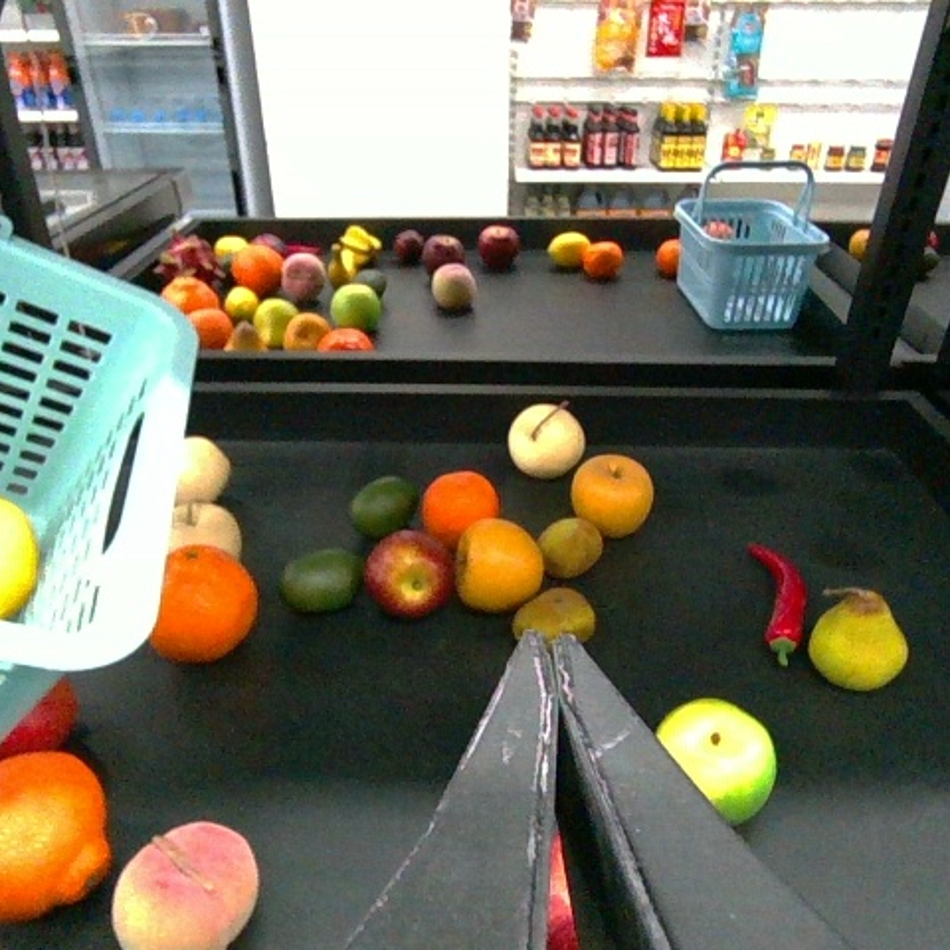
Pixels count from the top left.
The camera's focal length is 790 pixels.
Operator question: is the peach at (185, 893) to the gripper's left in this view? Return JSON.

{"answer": true}

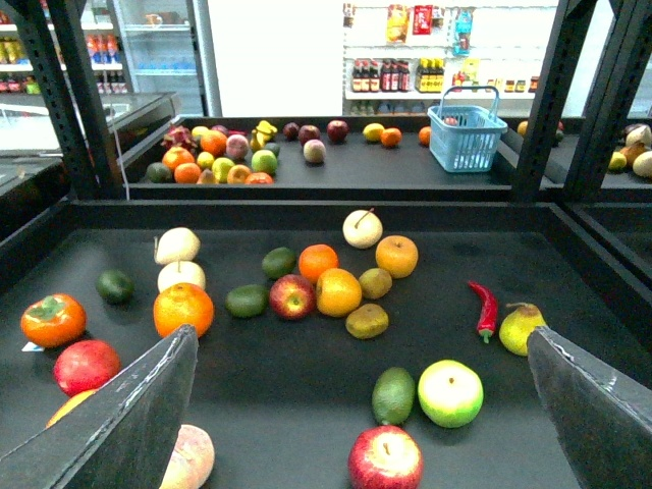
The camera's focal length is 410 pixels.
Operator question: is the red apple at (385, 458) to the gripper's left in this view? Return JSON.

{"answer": false}

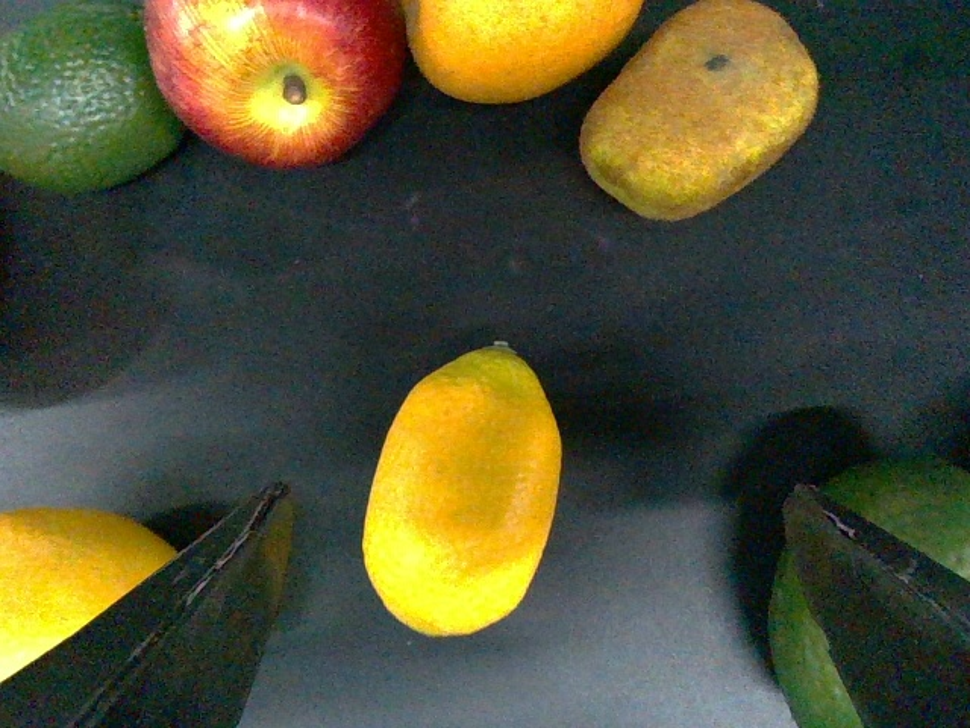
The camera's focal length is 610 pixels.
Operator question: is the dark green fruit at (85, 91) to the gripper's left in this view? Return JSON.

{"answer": true}

